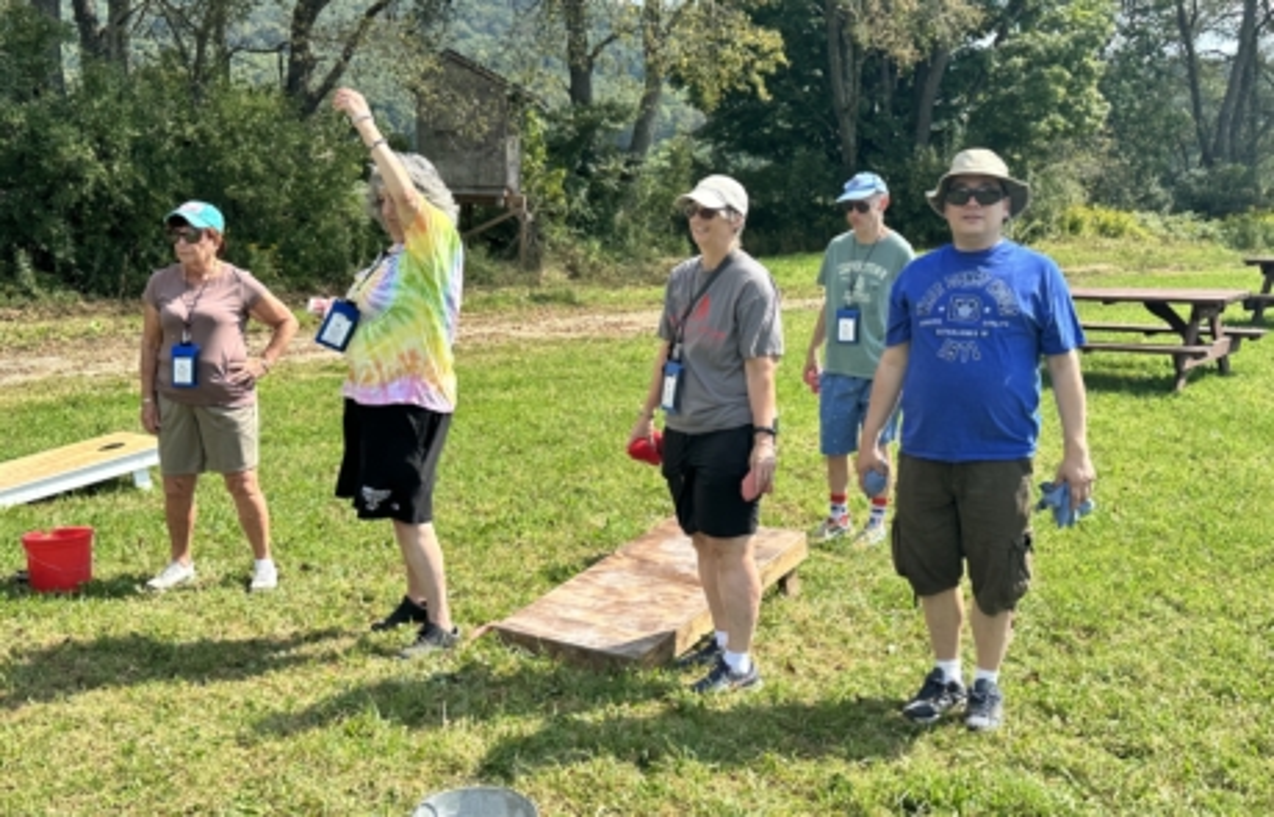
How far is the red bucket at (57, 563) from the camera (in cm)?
519.1
